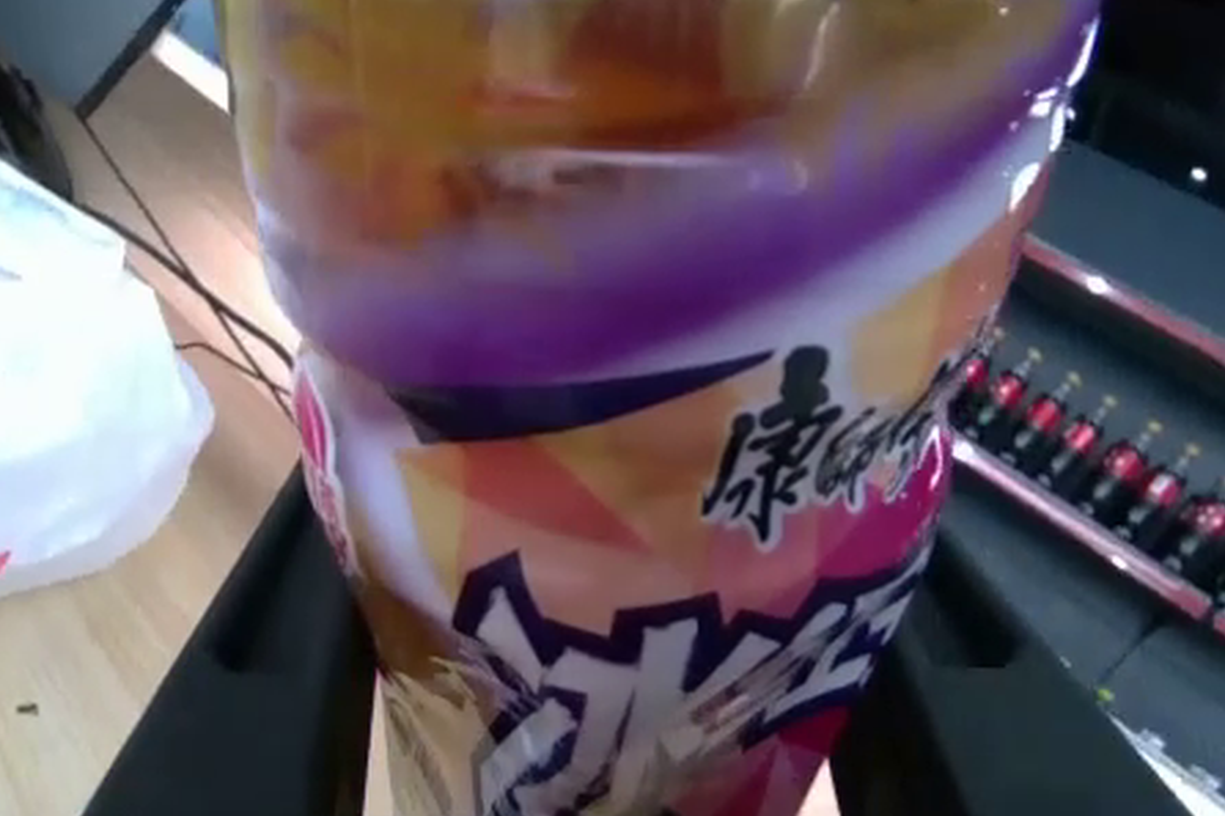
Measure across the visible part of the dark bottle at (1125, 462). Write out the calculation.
Real span ≈ 20.9 cm
Opposite edges: (1096, 517), (1146, 425)
Span in pixels = √((1146 - 1096)² + (517 - 425)²) = 105 px
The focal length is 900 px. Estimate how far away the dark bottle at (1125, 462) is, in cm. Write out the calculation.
Distance = focal length × real span / span in pixels = 900 × 20.9 / 105 = 179.1 cm
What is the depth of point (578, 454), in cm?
6.4
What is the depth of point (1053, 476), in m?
1.736
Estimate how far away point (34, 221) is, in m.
0.419
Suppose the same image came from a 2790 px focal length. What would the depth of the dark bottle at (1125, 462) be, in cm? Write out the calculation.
Distance = focal length × real span / span in pixels = 2790 × 20.9 / 105 = 555.3 cm
